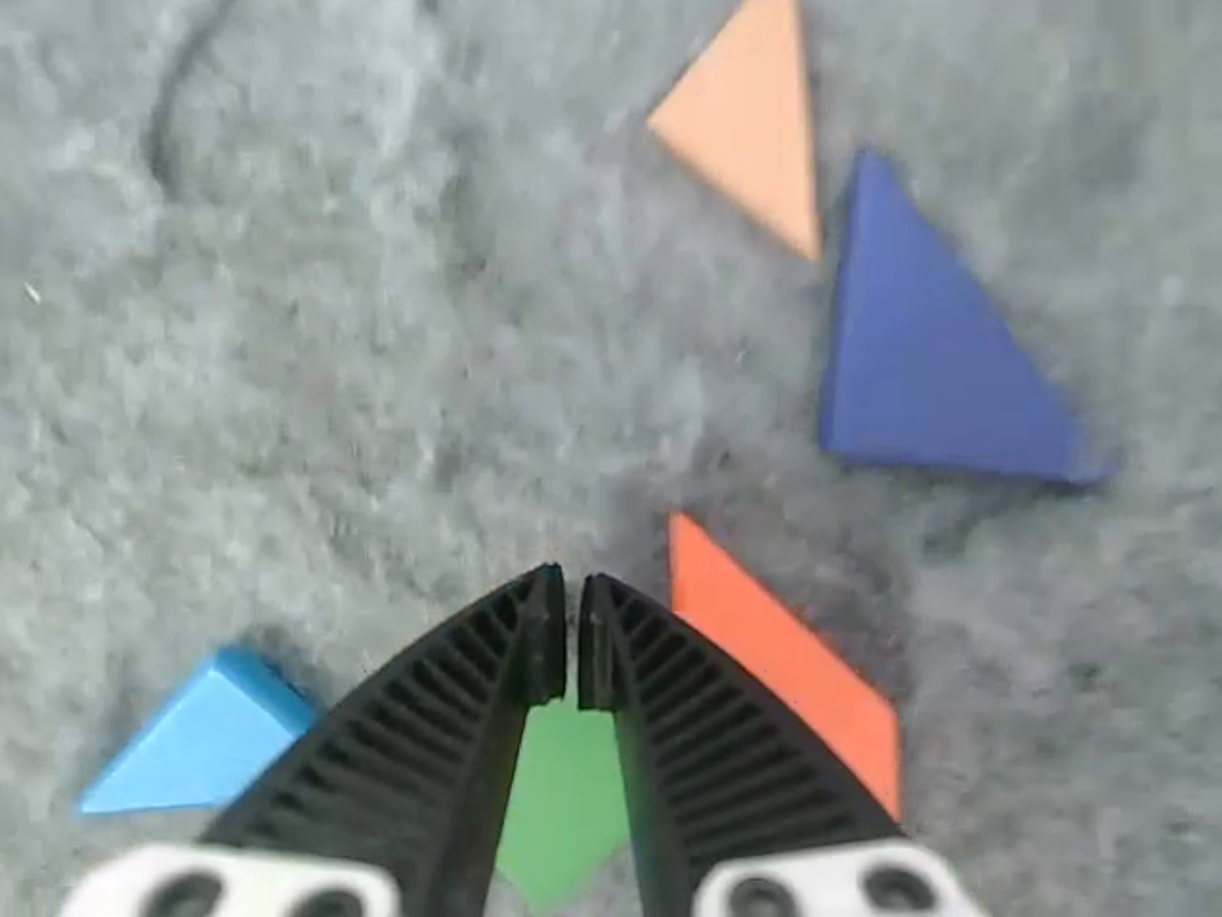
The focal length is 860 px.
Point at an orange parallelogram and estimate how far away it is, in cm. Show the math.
Location: (783, 660)
Endpoints: (671, 552), (899, 767)
Span in pixels = √((899 − 671)² + (767 − 552)²) = 313 px
Physical span ≈ 5.1 cm
Depth = focal length × physical span ÷ span in pixels = 860 × 5.1 ÷ 313 = 14.0 cm
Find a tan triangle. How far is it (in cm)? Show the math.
Location: (749, 117)
Endpoints: (660, 138), (812, 127)
Span in pixels = √((812 − 660)² + (138 − 127)²) = 152 px
Physical span ≈ 2.3 cm
Depth = focal length × physical span ÷ span in pixels = 860 × 2.3 ÷ 152 = 13.0 cm
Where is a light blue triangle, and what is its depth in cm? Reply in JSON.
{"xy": [189, 738], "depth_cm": 13.5}
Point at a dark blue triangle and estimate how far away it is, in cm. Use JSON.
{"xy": [927, 352], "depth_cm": 13.5}
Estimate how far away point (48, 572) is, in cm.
14.3
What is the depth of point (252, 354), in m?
0.14
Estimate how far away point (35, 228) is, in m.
0.14
